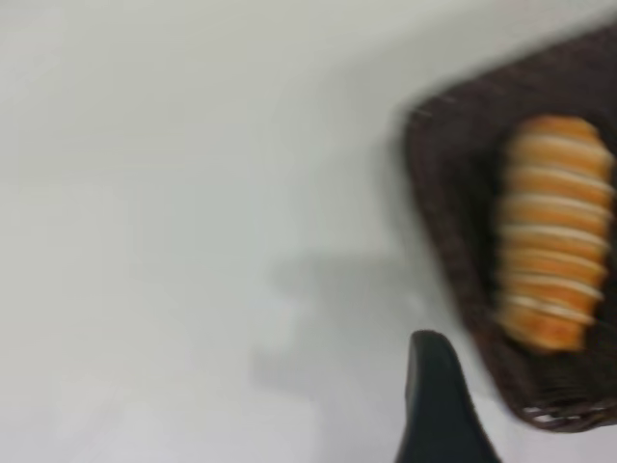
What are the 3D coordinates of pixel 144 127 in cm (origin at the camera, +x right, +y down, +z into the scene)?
(-13.1, -8.5, 45.5)

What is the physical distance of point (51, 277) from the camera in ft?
1.487

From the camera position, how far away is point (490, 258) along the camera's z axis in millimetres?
424

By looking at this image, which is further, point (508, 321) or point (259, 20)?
point (259, 20)

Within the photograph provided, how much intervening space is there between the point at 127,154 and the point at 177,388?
181 millimetres

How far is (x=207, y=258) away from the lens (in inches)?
17.51

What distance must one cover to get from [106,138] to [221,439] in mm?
243

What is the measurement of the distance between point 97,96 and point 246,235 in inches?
6.23

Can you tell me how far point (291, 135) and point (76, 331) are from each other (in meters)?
0.220

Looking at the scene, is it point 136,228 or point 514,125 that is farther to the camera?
point 136,228

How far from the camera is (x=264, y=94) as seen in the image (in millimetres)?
449

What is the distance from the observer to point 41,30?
18.38 inches

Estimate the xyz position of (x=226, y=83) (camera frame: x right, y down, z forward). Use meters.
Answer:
(-0.068, -0.118, 0.451)

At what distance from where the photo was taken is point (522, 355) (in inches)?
14.21

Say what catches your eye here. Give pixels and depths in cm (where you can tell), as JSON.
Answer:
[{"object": "bread", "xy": [550, 247], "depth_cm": 36.2}, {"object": "basket", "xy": [454, 241]}]

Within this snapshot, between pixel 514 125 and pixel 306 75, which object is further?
pixel 306 75

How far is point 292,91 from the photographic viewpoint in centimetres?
44.8

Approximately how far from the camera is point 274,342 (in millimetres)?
436
